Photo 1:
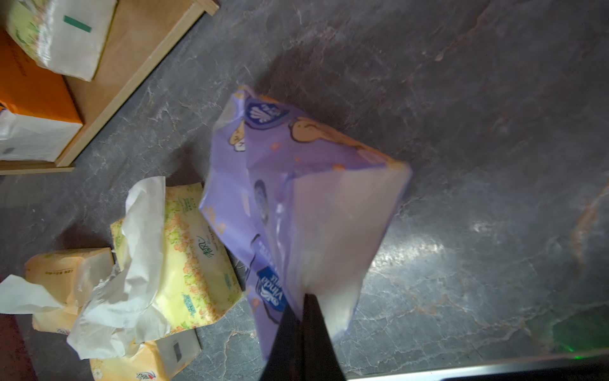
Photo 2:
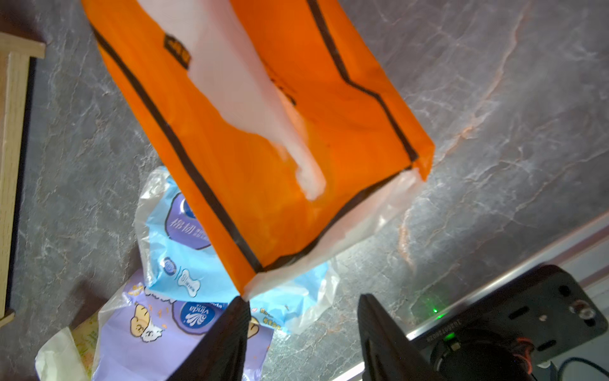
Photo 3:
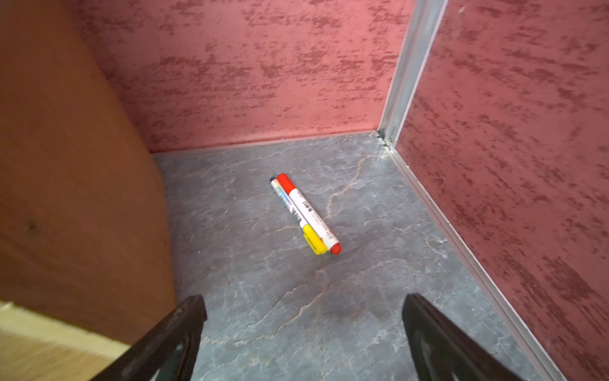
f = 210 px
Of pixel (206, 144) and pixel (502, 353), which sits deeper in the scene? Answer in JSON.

{"result": "pixel (206, 144)"}

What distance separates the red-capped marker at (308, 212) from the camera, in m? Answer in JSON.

{"result_m": 0.290}

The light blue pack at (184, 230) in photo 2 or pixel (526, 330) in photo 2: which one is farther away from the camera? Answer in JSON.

{"result": "pixel (526, 330) in photo 2"}

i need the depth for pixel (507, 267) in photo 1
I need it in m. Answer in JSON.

{"result_m": 0.152}

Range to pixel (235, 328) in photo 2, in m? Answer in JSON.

{"result_m": 0.077}

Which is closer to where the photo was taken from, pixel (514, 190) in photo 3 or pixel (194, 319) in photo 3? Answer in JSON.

{"result": "pixel (194, 319) in photo 3"}

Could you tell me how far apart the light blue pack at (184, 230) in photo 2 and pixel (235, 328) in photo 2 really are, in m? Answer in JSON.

{"result_m": 0.108}

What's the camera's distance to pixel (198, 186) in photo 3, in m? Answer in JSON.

{"result_m": 0.346}

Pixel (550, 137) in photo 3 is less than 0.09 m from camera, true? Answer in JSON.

{"result": false}

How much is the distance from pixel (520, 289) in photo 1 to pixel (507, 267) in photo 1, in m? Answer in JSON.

{"result_m": 0.016}

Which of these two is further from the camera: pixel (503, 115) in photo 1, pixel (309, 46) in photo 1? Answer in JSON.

{"result": "pixel (309, 46) in photo 1"}

